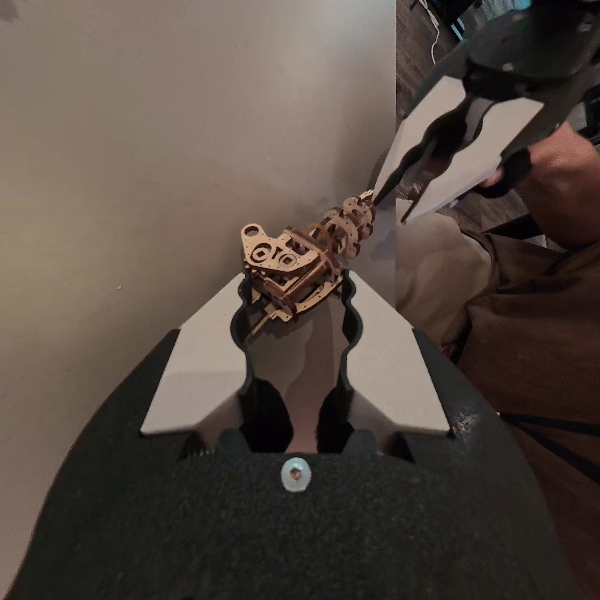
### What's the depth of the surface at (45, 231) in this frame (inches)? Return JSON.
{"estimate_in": 4.3}

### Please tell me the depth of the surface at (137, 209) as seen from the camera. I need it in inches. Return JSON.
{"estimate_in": 5.1}

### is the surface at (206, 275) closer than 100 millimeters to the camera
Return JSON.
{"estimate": false}

